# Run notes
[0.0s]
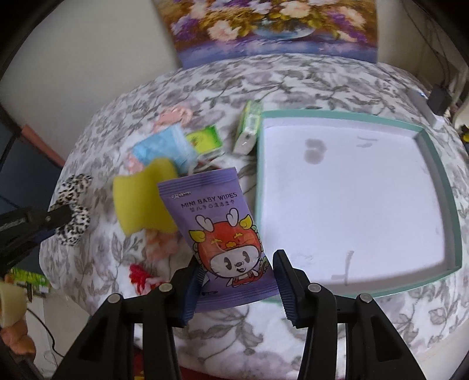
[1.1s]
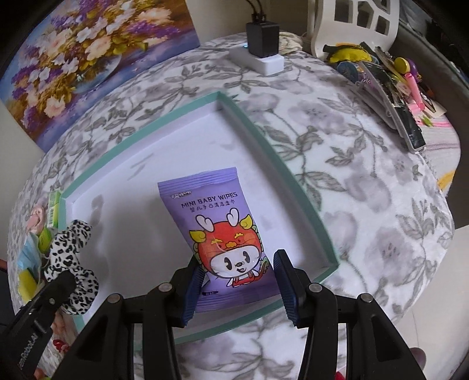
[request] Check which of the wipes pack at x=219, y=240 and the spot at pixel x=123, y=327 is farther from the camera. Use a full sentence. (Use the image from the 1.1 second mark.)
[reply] Between the wipes pack at x=219, y=240 and the spot at pixel x=123, y=327, the more distant from the lens is the wipes pack at x=219, y=240.
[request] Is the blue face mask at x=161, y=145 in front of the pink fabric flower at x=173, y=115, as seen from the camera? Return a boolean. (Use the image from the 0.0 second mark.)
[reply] true
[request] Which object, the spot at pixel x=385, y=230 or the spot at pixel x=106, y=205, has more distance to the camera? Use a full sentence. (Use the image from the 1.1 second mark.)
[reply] Of the spot at pixel x=385, y=230 and the spot at pixel x=106, y=205, the camera is farther from the spot at pixel x=106, y=205.
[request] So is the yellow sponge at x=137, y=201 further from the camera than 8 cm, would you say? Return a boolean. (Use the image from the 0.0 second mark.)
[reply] true
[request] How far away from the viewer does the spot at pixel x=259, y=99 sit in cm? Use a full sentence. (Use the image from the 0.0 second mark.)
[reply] The estimated depth of the spot at pixel x=259, y=99 from the camera is 27.7 cm.
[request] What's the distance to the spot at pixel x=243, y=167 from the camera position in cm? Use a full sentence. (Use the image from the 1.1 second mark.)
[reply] The camera is separated from the spot at pixel x=243, y=167 by 18.1 cm.
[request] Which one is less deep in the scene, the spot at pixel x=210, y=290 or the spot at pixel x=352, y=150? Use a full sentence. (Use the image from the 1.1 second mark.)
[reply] For the spot at pixel x=210, y=290 versus the spot at pixel x=352, y=150, closer to the camera is the spot at pixel x=210, y=290.
